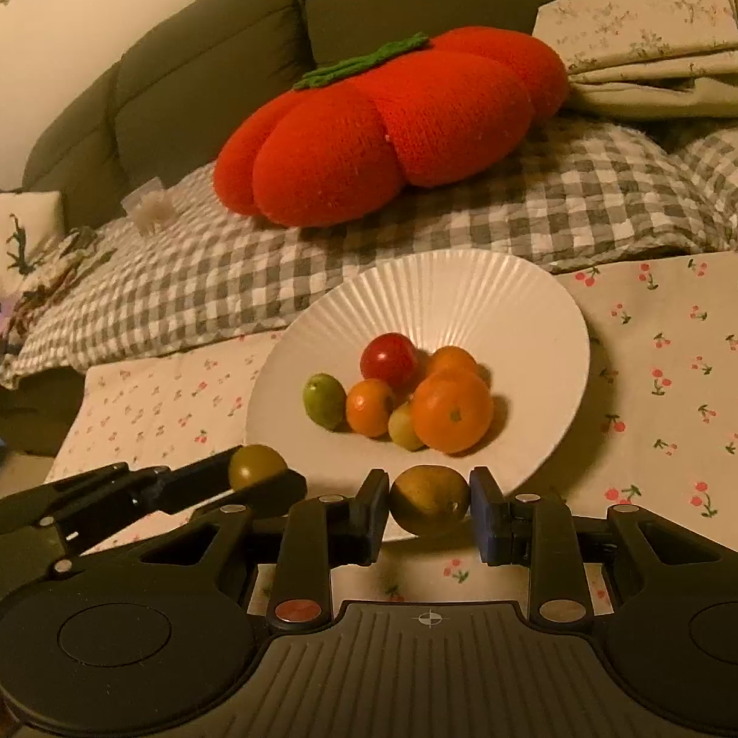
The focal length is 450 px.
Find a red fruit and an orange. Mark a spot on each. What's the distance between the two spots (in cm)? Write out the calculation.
Red fruit: at (388, 358), depth ≈ 27.7 cm
Orange: at (453, 407), depth ≈ 21.6 cm
Difference across the image ≈ 4.4 cm
Depth difference = 27.7 - 21.6 = 6.1 cm
Distance = √(difference across the image² + depth difference²) = √(4.4² + 6.1²) = 7.5 cm
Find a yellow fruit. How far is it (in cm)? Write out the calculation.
Location: (429, 500)
Opposite edges: (429, 465), (429, 535)
Size in pixels = 535 - 465 = 70 px
Real size ≈ 2.1 cm
Depth = focal length · real size / size in pixels = 450 · 2.1 / 70 = 13.5 cm
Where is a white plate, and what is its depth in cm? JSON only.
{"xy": [496, 306], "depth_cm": 28.6}
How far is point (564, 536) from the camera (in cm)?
7.9
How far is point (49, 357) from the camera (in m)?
0.511
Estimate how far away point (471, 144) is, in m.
0.300
